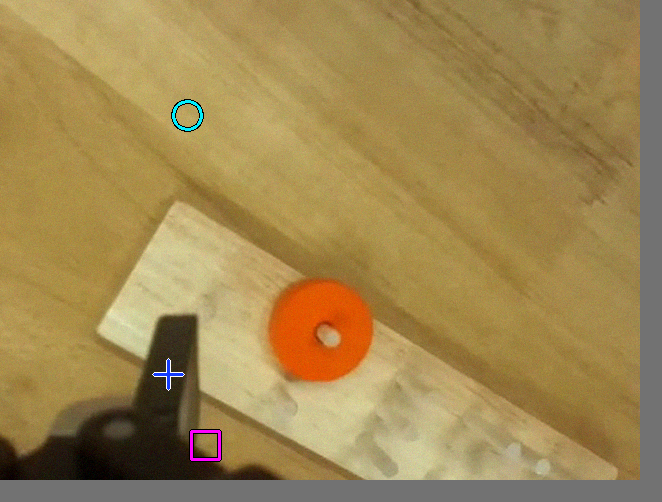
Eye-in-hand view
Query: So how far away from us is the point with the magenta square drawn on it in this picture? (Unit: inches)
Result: 12.0 inches
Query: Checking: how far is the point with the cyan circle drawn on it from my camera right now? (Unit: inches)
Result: 11.4 inches
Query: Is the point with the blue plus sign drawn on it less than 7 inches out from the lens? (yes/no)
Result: Yes
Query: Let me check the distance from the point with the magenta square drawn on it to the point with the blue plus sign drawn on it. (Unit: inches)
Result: 7.2 inches
